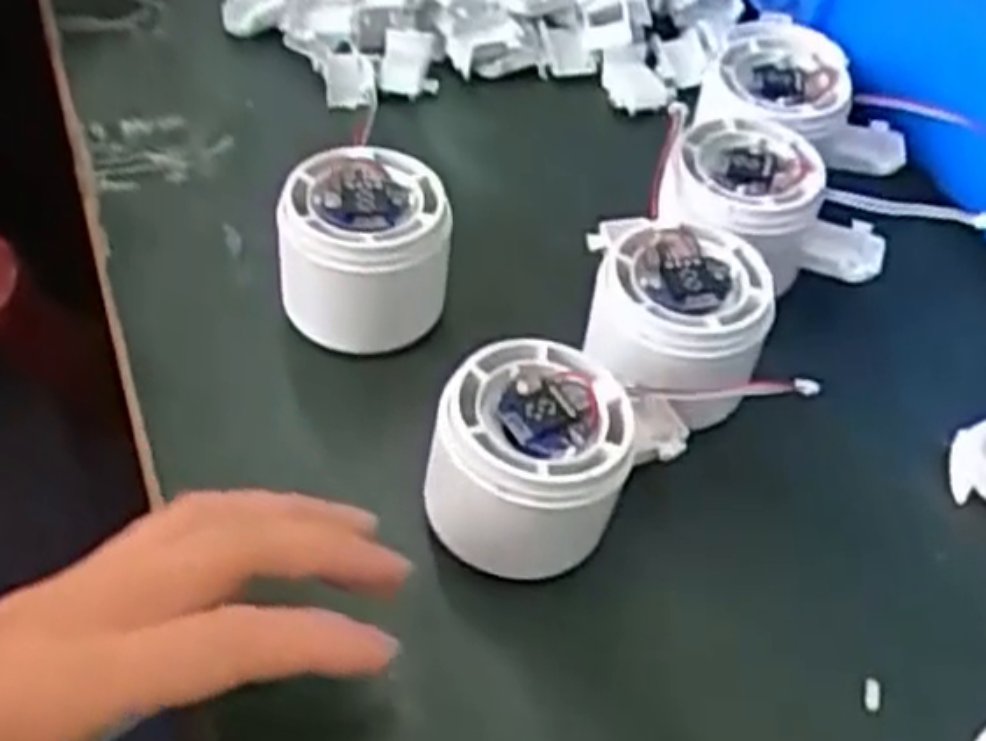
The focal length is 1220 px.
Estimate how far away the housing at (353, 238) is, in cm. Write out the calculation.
Edge pixels: (363, 146), (363, 355)
True size ~ 7.4 cm
Size in the image = 355 - 146 = 209 px
Depth = focal length * true size / size in the image = 1220 * 7.4 / 209 = 43.2 cm
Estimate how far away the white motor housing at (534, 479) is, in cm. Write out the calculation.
Edge pixels: (528, 337), (528, 581)
True size ~ 7.4 cm
Size in the image = 581 - 337 = 244 px
Depth = focal length * true size / size in the image = 1220 * 7.4 / 244 = 37.0 cm
